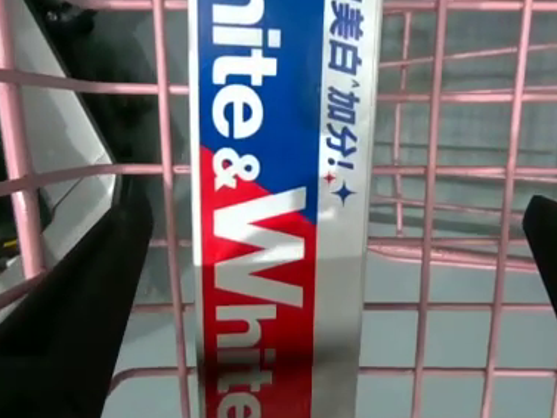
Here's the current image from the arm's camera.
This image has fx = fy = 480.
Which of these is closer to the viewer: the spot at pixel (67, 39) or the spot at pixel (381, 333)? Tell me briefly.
It's the spot at pixel (67, 39).
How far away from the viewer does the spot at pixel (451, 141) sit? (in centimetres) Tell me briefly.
That's 72.2 cm.
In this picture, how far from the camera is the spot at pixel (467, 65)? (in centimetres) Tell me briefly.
Looks like 69.0 cm.
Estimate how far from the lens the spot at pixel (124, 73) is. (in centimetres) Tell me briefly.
I'd say 74.1 cm.
